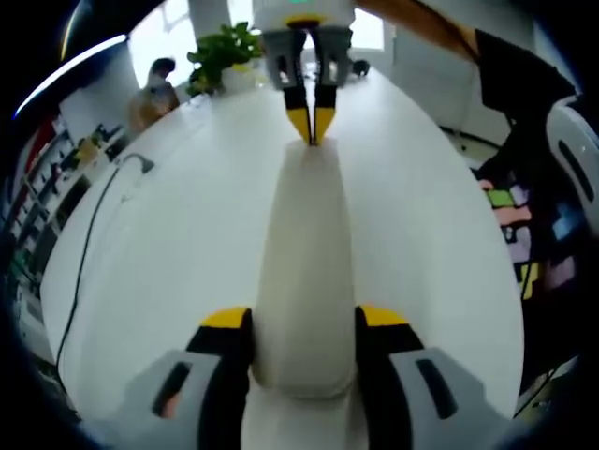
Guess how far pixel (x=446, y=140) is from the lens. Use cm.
25.5 centimeters
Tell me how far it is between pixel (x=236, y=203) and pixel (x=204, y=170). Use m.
0.117 meters
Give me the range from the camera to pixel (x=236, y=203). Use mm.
202 millimeters
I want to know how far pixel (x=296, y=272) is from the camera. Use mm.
111 millimeters
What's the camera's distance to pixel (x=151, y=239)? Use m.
0.186 meters
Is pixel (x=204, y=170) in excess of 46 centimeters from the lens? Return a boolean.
false
